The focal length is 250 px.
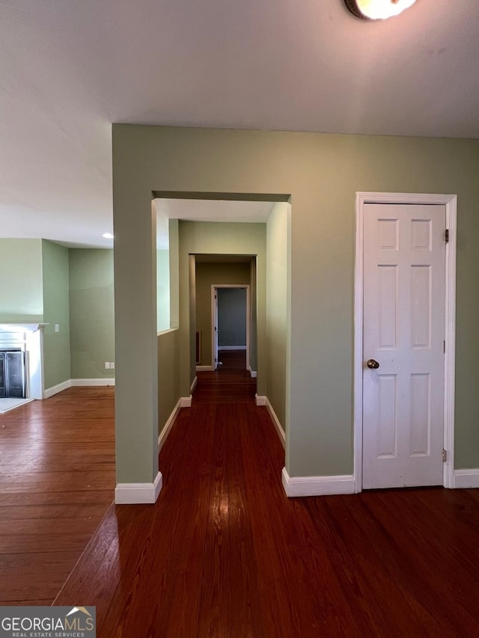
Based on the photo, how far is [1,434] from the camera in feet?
9.18

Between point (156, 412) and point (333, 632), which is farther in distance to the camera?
point (156, 412)

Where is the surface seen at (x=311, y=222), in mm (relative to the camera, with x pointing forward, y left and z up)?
(1729, -498, 666)

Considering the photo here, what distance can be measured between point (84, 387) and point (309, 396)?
4.47 meters

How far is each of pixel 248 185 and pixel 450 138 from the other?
1468mm

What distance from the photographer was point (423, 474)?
1.82 metres

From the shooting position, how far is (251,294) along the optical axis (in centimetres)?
502

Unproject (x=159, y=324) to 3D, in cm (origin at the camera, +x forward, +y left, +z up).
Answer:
(500, 159, -12)

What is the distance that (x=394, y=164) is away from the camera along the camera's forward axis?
1.74 metres

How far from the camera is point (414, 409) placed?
5.95 feet

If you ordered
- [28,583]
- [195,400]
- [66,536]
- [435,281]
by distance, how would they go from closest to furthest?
[28,583]
[66,536]
[435,281]
[195,400]

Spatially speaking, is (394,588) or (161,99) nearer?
(394,588)

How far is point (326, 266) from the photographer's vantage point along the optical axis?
1.75 meters

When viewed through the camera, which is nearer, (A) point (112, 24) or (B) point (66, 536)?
(A) point (112, 24)

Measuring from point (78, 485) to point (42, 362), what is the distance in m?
2.88

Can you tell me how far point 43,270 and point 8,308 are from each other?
831 millimetres

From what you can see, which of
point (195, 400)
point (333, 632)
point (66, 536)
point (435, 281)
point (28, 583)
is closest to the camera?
point (333, 632)

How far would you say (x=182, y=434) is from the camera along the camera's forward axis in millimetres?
2678

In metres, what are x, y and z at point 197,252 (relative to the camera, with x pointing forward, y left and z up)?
(3.56, 0.59, 0.95)

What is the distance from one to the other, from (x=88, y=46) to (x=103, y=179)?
4.33 ft

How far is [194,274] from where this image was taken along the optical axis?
3988 mm

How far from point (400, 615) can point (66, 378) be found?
520 cm

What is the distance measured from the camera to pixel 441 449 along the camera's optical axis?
1821 millimetres
